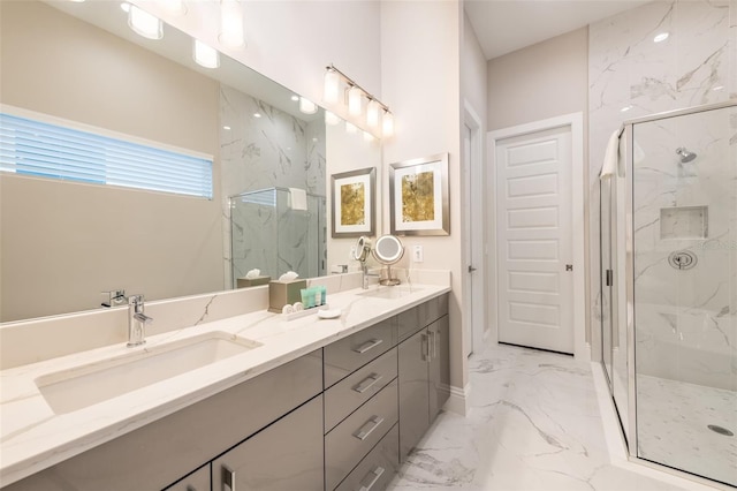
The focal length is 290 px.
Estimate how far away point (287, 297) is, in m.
1.331
